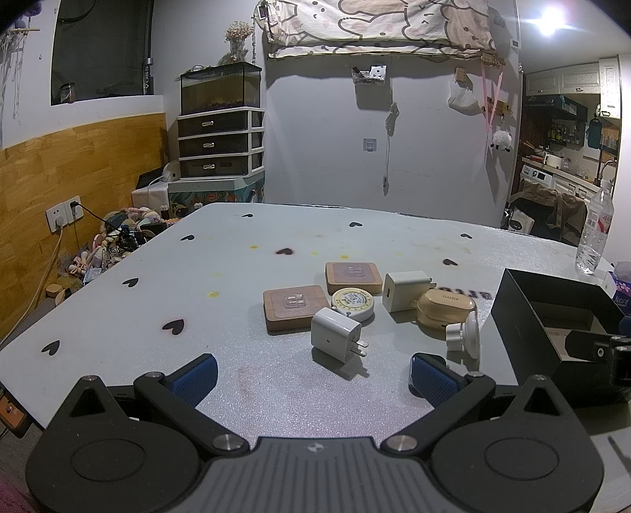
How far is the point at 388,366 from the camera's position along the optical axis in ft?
0.915

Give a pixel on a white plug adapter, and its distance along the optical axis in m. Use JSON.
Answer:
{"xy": [336, 334], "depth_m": 0.268}

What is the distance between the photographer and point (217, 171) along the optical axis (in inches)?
42.13

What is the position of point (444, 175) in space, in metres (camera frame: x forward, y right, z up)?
(1.110, 0.555, 0.484)

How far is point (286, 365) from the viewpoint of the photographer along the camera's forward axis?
0.918ft

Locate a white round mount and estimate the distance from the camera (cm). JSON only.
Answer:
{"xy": [464, 336], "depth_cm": 27.1}

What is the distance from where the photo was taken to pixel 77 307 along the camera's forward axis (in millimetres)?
338

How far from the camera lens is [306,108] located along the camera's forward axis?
3.556ft

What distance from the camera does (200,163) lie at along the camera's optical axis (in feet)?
3.493

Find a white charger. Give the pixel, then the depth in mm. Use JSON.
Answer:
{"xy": [406, 291], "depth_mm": 337}

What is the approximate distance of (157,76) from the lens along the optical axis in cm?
104.4

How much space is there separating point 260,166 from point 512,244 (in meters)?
1.045

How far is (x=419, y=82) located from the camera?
36.49 inches

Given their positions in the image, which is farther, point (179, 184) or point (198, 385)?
point (179, 184)

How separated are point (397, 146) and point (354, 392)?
1.132 meters

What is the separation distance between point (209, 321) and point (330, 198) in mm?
1051

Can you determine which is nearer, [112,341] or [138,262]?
[112,341]

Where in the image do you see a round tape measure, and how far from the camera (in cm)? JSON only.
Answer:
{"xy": [351, 304], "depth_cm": 34.2}

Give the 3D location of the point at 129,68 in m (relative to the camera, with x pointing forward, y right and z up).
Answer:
(0.898, -0.889, 1.056)

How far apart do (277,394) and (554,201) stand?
1.373 metres

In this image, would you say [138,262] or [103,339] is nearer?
[103,339]

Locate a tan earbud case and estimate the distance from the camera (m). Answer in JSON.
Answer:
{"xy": [445, 308], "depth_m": 0.306}
